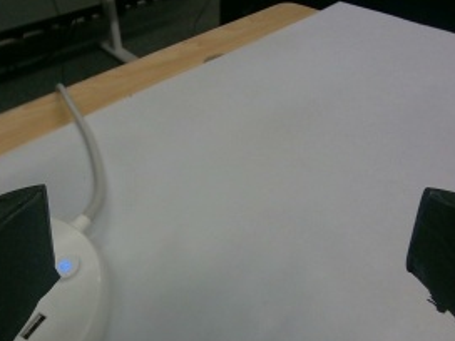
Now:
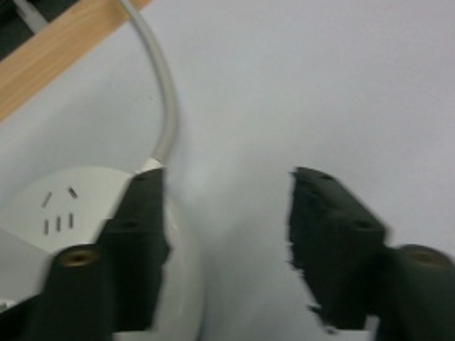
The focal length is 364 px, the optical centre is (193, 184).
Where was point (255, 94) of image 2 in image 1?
[164, 183]
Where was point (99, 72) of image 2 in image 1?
[44, 154]
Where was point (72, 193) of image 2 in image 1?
hidden
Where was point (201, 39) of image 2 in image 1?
[129, 142]
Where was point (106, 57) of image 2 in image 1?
[51, 144]
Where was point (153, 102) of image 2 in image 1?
[86, 180]
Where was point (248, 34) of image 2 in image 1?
[163, 143]
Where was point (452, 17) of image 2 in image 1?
[290, 152]
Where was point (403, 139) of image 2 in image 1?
[258, 219]
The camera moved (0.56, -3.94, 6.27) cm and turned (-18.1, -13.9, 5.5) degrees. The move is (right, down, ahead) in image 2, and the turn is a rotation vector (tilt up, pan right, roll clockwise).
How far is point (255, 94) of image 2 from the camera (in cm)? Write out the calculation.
Same point in image 1: (164, 183)
Lens distortion: small
Corrected for the turn = (164, 183) rotated by (18.1, 13.9, -5.5) degrees = (249, 61)
Parallax in y = 61 - 94 = -33 px
Pixels from centre = 61 - 184 = -123 px
Depth = (focal length × move down - pixels from centre × move ahead) / parallax = (364 × (-3.94) - (-123) × 6.27) / (-33) = (-1434.16 - (-771.21)) / (-33) = -662.95 / (-33) = 20.1 cm
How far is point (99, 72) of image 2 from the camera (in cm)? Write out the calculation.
Same point in image 1: (44, 154)
Lens distortion: small
Corrected for the turn = (44, 154) rotated by (18.1, 13.9, -5.5) degrees = (125, 48)
Parallax in x = 125 - 99 = 26 px
Pixels from centre = 125 - 193 = -68 px
Depth = (focal length × move right - pixels from centre × move ahead) / parallax = (364 × 0.56 - (-68) × 6.27) / 26 = (203.84 - (-426.36)) / 26 = 630.2 / 26 = 24.2 cm
